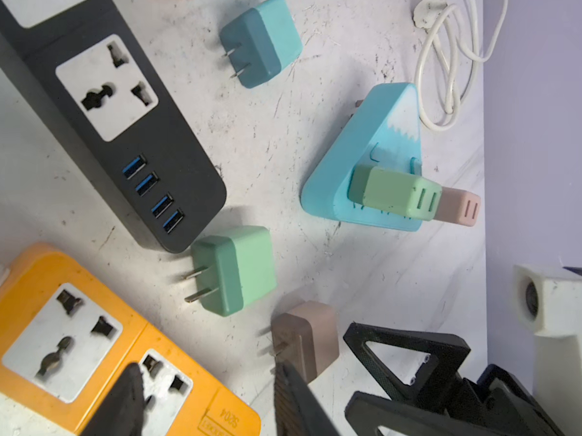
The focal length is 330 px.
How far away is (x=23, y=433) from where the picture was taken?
13.0 cm

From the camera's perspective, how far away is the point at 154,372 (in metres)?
0.149

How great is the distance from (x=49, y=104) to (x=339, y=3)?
0.932 ft

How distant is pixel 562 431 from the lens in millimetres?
215

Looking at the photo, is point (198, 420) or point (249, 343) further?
point (249, 343)

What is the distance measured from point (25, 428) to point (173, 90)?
17.8 cm

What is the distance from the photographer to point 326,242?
30.1 cm

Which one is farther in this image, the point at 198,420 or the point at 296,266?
the point at 296,266

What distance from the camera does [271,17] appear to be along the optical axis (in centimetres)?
20.8

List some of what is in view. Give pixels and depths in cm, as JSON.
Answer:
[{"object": "blue triangular socket", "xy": [370, 152], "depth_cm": 27.3}, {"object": "black strip", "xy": [79, 61], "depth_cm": 11.7}]

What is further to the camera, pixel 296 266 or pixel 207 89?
pixel 296 266

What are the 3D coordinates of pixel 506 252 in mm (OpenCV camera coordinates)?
(355, 52, 667)

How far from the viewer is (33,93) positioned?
115 millimetres

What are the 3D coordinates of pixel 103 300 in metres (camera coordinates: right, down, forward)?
(-0.080, 0.033, 0.128)

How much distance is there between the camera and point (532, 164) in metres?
0.644

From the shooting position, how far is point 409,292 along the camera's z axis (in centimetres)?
42.0

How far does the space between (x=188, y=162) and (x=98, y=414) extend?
11.4 centimetres

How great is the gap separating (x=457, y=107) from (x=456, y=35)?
9.5 centimetres
